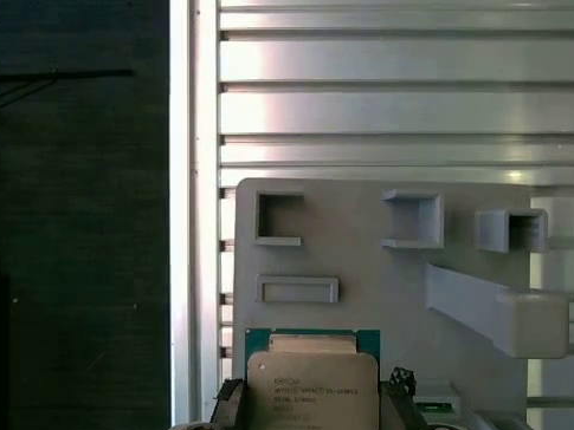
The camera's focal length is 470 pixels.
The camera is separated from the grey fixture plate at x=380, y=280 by 34 cm.
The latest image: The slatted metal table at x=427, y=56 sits 35 cm from the camera.
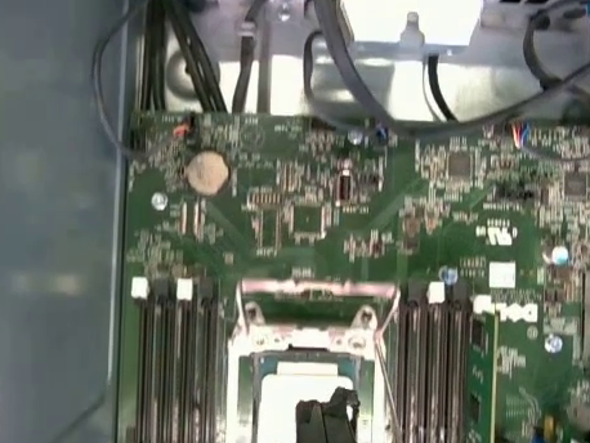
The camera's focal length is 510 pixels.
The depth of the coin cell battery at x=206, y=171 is 24 cm.
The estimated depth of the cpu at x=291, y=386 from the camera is 24 cm.
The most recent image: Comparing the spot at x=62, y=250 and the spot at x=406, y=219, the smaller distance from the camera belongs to the spot at x=62, y=250.
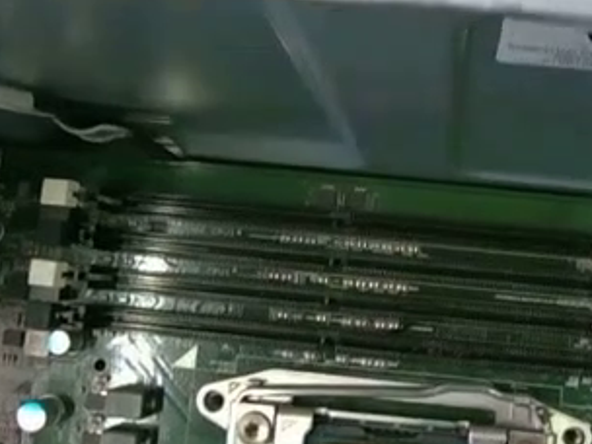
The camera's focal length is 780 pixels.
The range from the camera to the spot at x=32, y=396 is 22 cm.
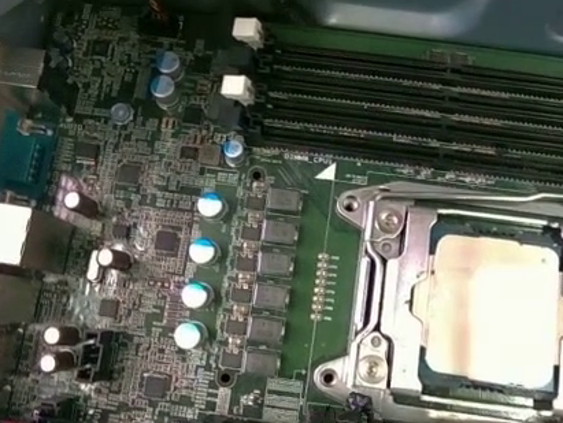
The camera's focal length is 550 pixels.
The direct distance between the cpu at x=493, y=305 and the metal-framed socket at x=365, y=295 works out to 4 cm.
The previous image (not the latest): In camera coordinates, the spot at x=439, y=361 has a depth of 20 cm.
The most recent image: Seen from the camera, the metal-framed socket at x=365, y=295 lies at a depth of 17 cm.
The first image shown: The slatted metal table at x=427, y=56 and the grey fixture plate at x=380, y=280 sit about 17 cm from each other.
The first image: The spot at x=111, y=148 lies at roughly 119 cm from the camera.
